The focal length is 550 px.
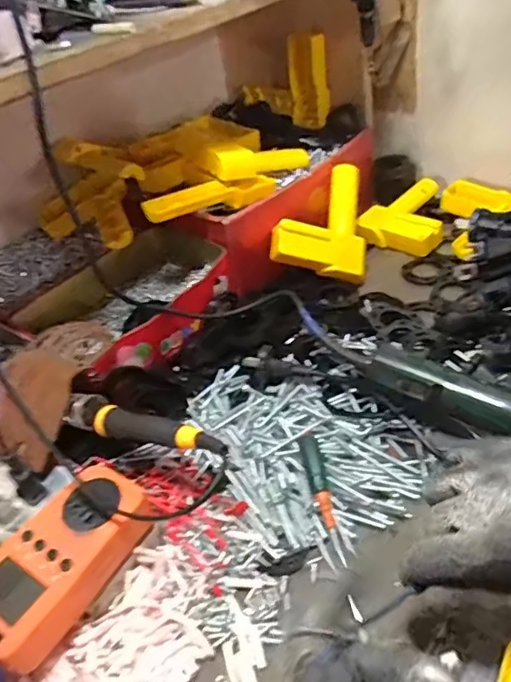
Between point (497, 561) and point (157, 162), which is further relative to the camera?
point (157, 162)

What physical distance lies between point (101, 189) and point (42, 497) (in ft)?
1.260

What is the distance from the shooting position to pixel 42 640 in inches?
12.90

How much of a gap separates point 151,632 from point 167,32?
469 mm

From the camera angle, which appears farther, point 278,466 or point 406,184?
point 406,184

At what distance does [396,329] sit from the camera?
54.5 centimetres

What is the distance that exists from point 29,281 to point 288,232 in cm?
30.0

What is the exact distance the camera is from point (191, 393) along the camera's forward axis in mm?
517

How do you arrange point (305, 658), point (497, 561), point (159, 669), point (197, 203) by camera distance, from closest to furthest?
1. point (305, 658)
2. point (497, 561)
3. point (159, 669)
4. point (197, 203)

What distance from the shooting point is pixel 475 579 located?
0.262m

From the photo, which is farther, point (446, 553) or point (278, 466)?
point (278, 466)

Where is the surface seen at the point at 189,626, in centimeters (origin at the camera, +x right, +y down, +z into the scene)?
(-4.4, 19.0, 36.4)

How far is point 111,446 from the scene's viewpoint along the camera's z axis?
46.7cm

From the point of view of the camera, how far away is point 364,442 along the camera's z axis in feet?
1.469

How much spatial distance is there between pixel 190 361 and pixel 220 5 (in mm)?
329

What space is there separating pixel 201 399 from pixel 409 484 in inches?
7.85

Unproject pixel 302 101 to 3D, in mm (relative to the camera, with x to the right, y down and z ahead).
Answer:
(64, -331, 757)

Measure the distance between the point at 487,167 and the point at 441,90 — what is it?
115 millimetres

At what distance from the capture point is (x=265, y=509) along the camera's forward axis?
41.7 centimetres

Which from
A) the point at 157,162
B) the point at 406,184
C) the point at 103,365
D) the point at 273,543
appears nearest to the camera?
the point at 273,543

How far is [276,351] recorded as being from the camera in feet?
1.717

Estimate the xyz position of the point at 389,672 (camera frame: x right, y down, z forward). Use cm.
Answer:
(5.7, 14.1, 23.2)

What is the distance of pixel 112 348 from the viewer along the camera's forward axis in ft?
1.603
